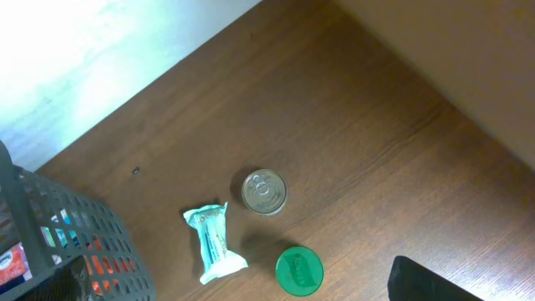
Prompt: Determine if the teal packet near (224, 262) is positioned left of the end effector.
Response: yes

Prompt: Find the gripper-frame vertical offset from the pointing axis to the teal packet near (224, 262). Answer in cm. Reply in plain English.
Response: It's 25.8 cm down.

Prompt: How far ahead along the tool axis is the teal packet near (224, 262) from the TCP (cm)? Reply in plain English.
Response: It's 27.9 cm.

